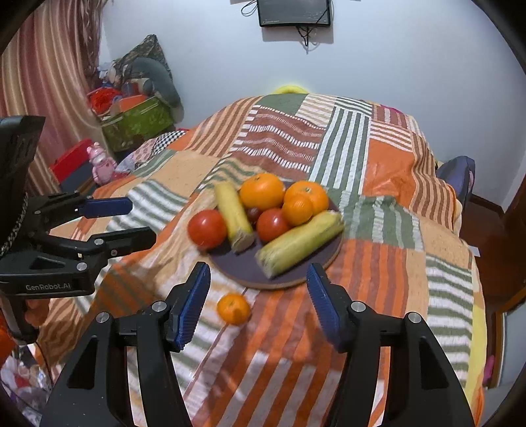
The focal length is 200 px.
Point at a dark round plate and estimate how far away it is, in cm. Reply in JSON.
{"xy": [242, 267], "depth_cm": 24.3}
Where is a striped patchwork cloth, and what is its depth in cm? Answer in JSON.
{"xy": [273, 371], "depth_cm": 14.8}
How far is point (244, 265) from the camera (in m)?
0.247
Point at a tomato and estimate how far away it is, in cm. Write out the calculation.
Position in the image: (207, 227)
Opposite edges: (198, 212), (215, 246)
Apparent span = sqrt((215 - 198)^2 + (246 - 212)^2) = 38 px
Real span: about 4.6 cm
Distance = focal length * real span / apparent span = 200 * 4.6 / 38 = 24.2 cm
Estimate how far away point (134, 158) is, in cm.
88.3
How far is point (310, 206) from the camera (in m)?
0.228
